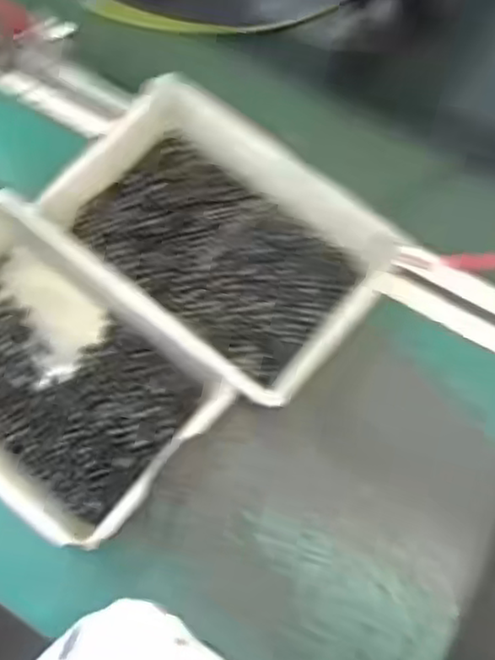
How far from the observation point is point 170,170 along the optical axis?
0.489m

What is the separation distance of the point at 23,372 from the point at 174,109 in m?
0.208

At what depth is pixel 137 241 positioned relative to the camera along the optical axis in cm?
46.4

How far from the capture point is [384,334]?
459 mm

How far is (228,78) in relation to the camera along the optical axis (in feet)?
1.776

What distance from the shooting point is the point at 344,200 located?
1.493 feet

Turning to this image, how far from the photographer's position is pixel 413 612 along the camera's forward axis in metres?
0.421

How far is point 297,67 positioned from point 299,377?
0.272 m

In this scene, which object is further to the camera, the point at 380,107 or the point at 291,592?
the point at 380,107

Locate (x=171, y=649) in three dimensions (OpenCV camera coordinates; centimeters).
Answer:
(-3.9, 15.9, 34.1)

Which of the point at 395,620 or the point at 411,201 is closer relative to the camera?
the point at 395,620

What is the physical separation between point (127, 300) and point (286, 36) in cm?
26.4

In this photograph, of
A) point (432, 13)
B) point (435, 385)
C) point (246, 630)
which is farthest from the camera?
point (432, 13)

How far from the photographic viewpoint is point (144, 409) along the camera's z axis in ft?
1.413

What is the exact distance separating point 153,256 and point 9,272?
4.12 inches

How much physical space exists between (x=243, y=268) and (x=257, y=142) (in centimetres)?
8.7

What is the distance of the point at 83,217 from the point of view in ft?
1.522

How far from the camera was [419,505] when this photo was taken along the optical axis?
44.2 centimetres

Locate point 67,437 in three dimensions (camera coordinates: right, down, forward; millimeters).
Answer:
(-115, 68, 423)

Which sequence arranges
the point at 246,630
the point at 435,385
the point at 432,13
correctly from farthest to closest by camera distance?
the point at 432,13 > the point at 435,385 > the point at 246,630

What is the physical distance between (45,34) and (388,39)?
10.41 inches

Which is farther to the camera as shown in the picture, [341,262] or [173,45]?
[173,45]

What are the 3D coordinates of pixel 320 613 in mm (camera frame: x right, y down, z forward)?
(42, 167, 414)
